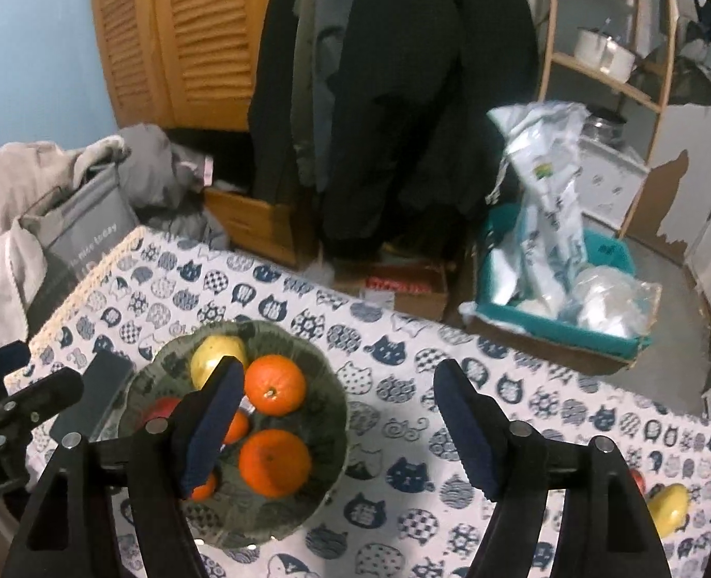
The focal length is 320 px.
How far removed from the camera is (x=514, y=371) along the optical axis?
0.331 meters

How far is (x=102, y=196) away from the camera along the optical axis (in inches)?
17.00

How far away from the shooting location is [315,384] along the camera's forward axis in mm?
335

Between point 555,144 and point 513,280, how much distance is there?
245mm

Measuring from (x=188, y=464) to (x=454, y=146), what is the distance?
1.776 feet

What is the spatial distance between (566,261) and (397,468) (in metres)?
0.405

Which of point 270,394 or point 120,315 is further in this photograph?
point 120,315

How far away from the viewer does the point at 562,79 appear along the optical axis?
1.973ft

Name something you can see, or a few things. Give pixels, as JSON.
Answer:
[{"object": "yellow fruit", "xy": [669, 508]}, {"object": "red fruit", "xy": [637, 479]}]

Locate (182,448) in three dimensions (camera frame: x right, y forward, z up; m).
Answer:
(-0.043, 0.065, -0.041)

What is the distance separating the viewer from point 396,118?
0.412m

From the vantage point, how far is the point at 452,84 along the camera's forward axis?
0.403 m

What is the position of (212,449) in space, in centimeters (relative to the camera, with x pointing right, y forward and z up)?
(-4.1, 7.8, -4.8)

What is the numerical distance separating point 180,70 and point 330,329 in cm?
74.3

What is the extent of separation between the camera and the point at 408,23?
0.325m

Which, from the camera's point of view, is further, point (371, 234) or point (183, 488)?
point (371, 234)

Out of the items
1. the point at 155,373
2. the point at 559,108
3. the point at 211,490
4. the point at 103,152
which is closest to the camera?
the point at 211,490

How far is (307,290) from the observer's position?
0.409 metres
